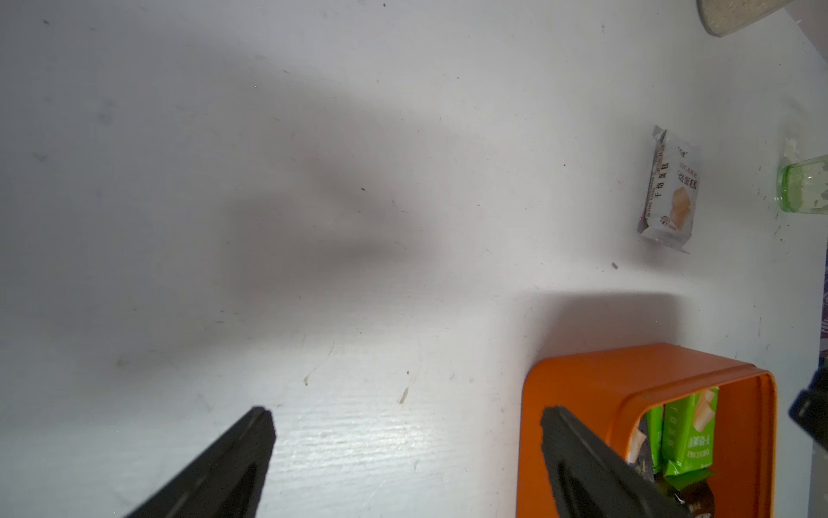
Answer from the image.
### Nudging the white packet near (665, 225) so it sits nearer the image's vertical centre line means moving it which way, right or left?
Left.

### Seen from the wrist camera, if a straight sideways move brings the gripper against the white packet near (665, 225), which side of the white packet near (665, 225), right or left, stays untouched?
Right.

